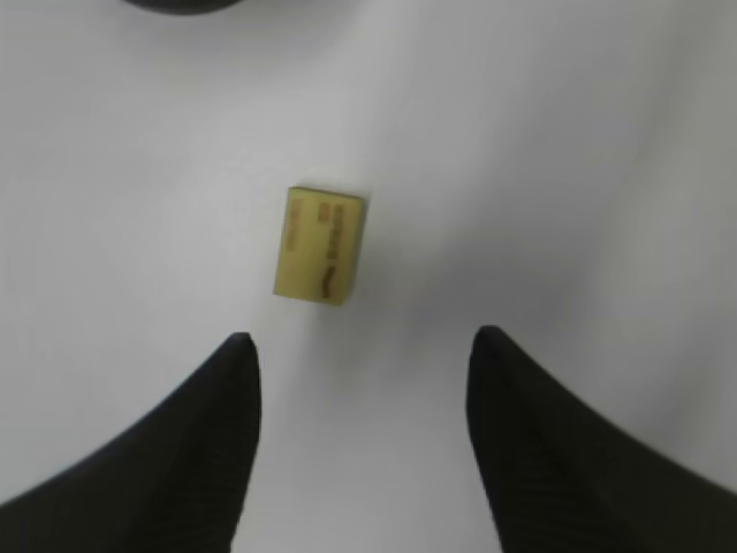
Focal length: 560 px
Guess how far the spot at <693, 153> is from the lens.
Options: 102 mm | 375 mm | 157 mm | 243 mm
157 mm
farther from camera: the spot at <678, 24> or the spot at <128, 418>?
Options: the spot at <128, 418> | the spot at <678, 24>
the spot at <128, 418>
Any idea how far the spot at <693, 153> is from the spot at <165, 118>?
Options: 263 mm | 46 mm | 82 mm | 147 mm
147 mm
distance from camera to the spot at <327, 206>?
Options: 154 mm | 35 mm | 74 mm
154 mm
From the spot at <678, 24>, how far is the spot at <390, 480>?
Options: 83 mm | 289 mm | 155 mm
155 mm
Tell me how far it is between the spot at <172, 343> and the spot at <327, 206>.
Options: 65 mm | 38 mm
65 mm
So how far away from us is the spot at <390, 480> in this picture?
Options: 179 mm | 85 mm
179 mm
